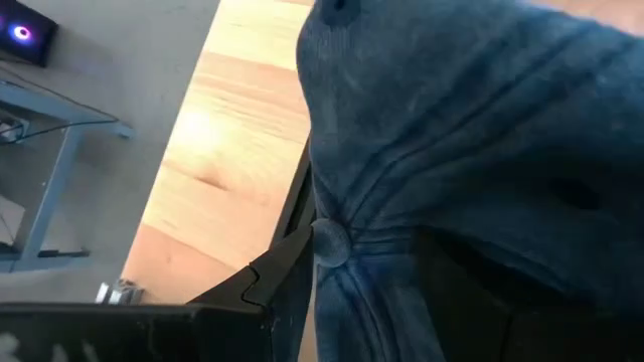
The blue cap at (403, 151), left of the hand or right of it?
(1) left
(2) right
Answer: (2)
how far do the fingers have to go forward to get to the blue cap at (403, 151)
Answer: 0.5 centimetres
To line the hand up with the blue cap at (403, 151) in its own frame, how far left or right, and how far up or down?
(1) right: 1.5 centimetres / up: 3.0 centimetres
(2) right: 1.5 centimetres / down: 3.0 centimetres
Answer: (1)
